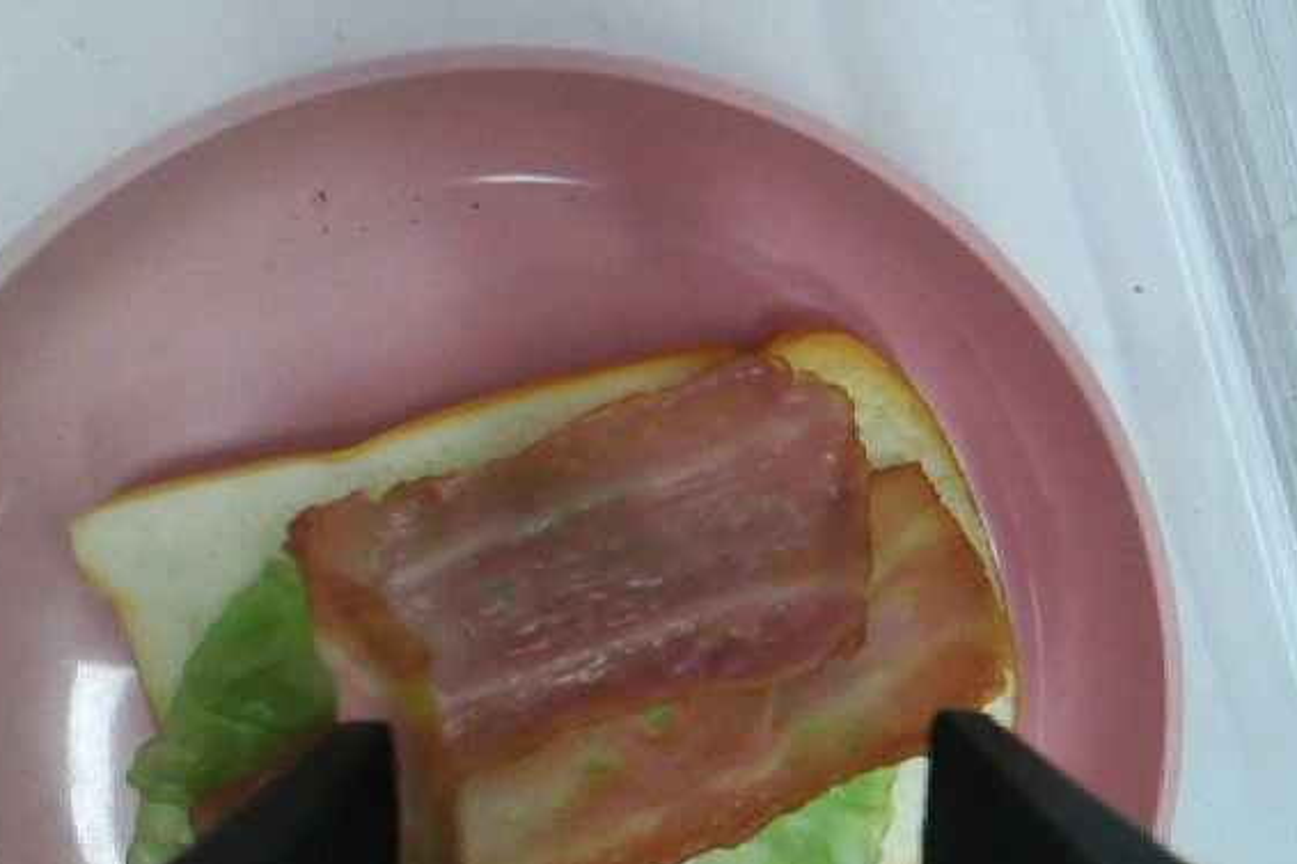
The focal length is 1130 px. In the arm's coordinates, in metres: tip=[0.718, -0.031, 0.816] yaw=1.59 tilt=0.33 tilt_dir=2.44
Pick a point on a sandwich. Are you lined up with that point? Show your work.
Sandwich: at (658, 608)
Spot straight below the gripper: (579, 676)
Offset right in the image ~ 0.011 m
Offset up in the image ~ 0.010 m
Image right, in the arm's axes = (cos(yaw), sin(yaw)) = (cos(1.59), sin(1.59)) = (-0.019, 1.000)
Image up, in the arm's axes = (-sin(yaw), cos(yaw)) = (-1.000, -0.019)
Move = offset right * image right + offset up * image up = 0.011 * (-0.019, 1.000) + 0.010 * (-1.000, -0.019) = (-0.010, 0.011) m
Target = tip + move = (0.718, -0.031) + (-0.010, 0.011) = (0.708, -0.020) m
Length of the move = sqrt((-0.010)**2 + 0.011**2) = 0.015 m
Lined up (within 0.02 m)? 0.015 < 0.02, so yes
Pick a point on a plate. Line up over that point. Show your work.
Plate: at (365, 246)
Spot straight below the gripper: (579, 676)
Offset right in the image ~ -0.031 m
Offset up in the image ~ 0.064 m
Image right, in the arm's axes = (cos(yaw), sin(yaw)) = (cos(1.59), sin(1.59)) = (-0.019, 1.000)
Image up, in the arm's axes = (-sin(yaw), cos(yaw)) = (-1.000, -0.019)
Move = offset right * image right + offset up * image up = -0.031 * (-0.019, 1.000) + 0.064 * (-1.000, -0.019) = (-0.063, -0.032) m
Target = tip + move = (0.718, -0.031) + (-0.063, -0.032) = (0.655, -0.063) m
Length of the move = sqrt((-0.063)**2 + (-0.032)**2) = 0.071 m
Lined up already (within 0.02 m)? 0.071 >= 0.02, so no
